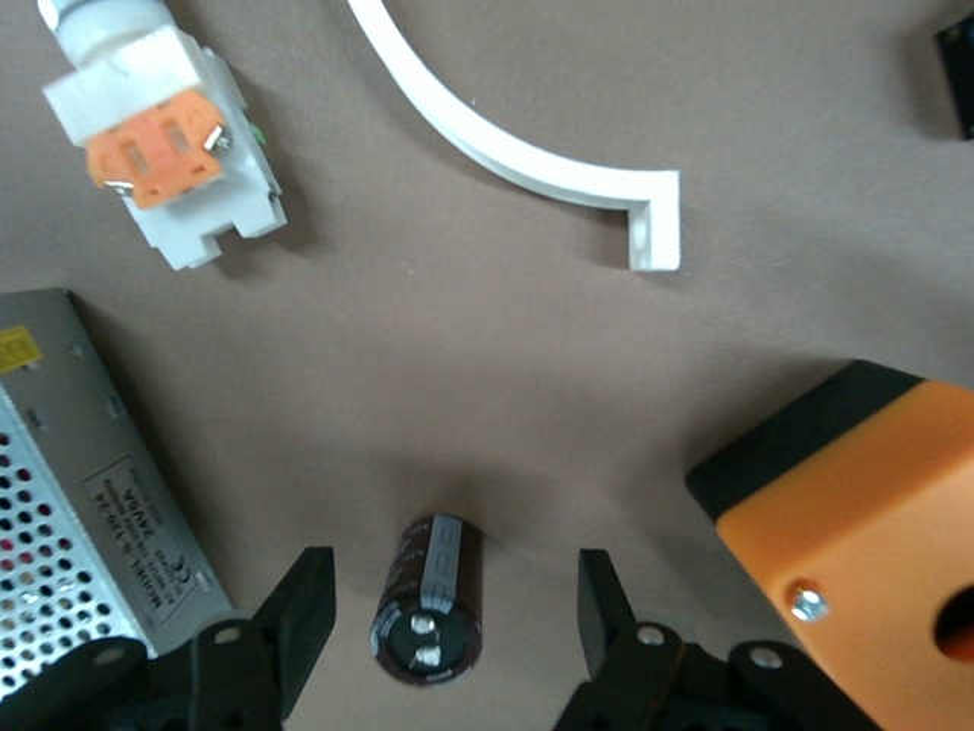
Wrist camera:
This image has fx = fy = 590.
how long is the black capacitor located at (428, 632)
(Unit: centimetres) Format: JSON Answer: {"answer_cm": 4.9}
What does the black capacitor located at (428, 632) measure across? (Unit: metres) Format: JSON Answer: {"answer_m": 0.027}
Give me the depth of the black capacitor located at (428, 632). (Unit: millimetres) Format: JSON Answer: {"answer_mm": 152}
